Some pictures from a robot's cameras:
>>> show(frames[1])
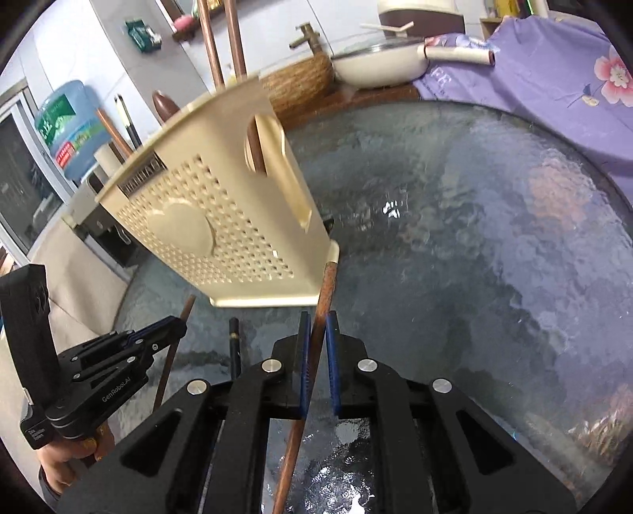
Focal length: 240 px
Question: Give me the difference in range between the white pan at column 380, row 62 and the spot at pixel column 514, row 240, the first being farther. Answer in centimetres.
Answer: 29.4

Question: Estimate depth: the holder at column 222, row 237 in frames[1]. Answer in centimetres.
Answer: 14.1

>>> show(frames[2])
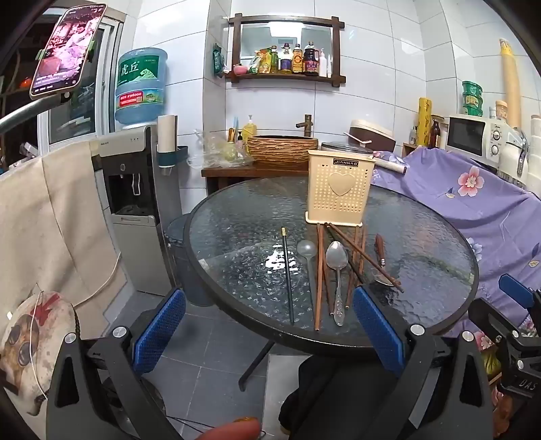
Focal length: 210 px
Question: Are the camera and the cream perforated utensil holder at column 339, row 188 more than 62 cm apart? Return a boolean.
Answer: false

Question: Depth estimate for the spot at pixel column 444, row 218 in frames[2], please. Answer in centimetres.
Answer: 51.0

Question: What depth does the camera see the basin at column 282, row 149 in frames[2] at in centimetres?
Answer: 92.6

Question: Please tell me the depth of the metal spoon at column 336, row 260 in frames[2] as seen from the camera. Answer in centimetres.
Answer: 31.9

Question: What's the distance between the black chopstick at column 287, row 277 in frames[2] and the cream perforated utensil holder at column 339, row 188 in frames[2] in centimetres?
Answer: 22.6

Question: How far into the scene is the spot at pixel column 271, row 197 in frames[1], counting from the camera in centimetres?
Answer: 12.1

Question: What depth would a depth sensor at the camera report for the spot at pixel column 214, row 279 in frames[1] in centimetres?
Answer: 19.0

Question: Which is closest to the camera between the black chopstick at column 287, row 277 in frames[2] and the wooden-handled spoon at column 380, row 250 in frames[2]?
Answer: black chopstick

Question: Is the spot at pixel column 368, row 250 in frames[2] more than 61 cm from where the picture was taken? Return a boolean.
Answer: false

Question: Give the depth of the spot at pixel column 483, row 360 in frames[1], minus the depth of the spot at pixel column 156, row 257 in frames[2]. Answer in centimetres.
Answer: -84.3

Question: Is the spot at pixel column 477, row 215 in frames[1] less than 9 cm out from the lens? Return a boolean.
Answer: false

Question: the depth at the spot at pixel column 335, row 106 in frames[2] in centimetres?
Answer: 116.1

